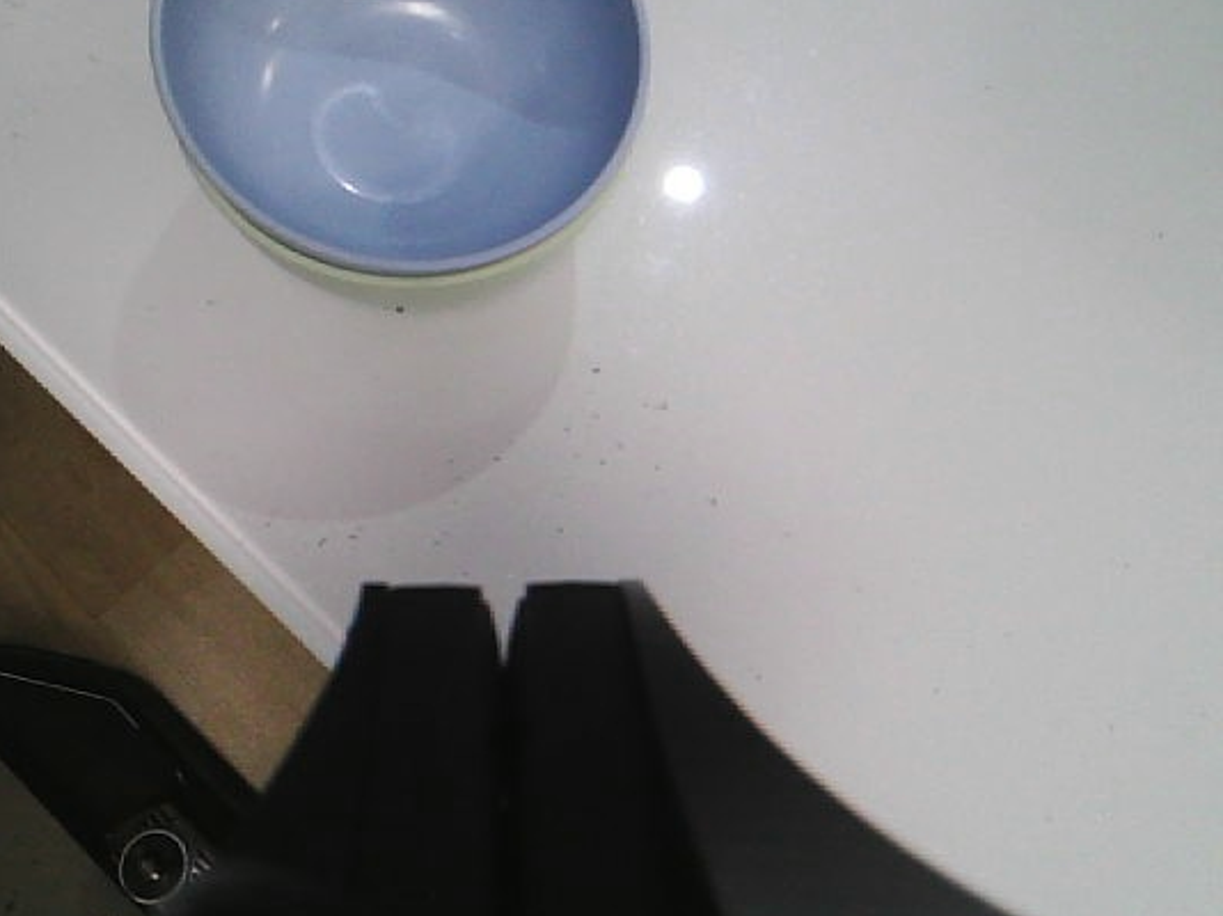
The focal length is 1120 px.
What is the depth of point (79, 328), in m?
0.353
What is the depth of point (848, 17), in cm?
41.0
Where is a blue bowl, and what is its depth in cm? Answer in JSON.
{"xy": [399, 44], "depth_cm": 36.7}
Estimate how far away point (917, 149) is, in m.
0.389
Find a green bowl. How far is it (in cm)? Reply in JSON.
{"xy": [360, 269], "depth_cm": 29.5}
